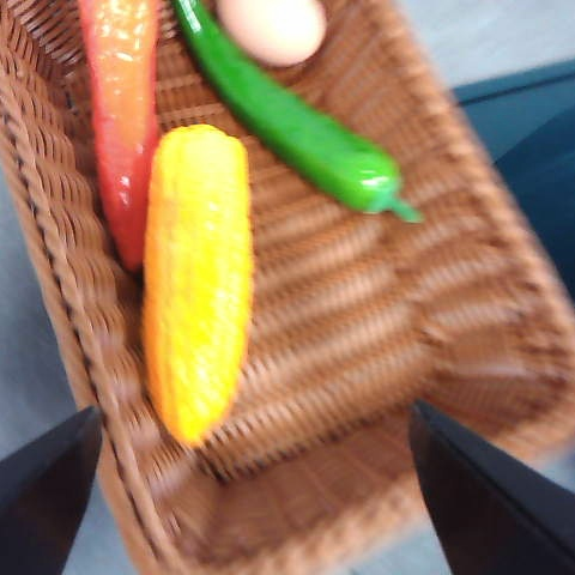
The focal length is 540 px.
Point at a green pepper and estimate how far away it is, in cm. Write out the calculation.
Position in the image: (284, 114)
Edge pixels: (182, 32), (415, 222)
Span in the image = sqrt((415 - 182)^2 + (222 - 32)^2) = 301 px
Physical span ≈ 15.3 cm
Depth = focal length * physical span / span in the image = 540 * 15.3 / 301 = 27.4 cm
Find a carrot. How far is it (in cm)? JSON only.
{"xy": [119, 108], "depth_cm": 24.8}
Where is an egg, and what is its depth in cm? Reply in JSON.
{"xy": [272, 26], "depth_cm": 27.9}
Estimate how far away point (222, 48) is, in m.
0.280
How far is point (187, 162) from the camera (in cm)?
23.3
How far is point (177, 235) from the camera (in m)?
0.225
